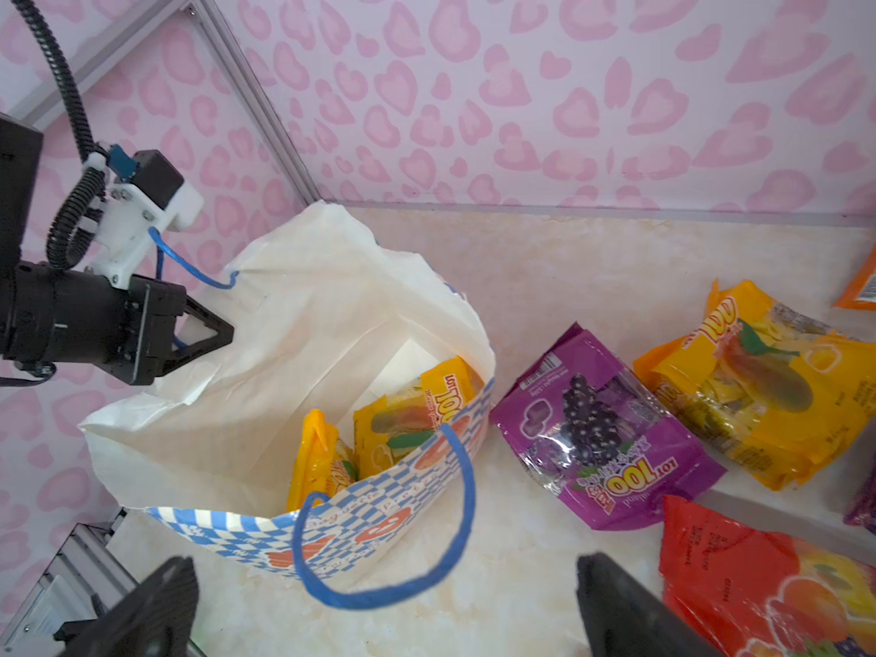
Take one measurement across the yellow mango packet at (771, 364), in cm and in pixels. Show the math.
True size ≈ 15.1 cm
Endpoints: (712, 445), (807, 317)
Size in the image = √((807 − 712)² + (445 − 317)²) = 159 px
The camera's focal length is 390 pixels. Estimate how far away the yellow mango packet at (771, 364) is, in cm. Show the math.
Distance from the camera = focal length × true size / size in the image = 390 × 15.1 / 159 = 37.0 cm
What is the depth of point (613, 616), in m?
0.083
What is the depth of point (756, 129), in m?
0.444
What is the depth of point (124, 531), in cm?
61.0
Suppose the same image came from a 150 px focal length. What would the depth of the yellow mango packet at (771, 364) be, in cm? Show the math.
Distance from the camera = focal length × true size / size in the image = 150 × 15.1 / 159 = 14.2 cm
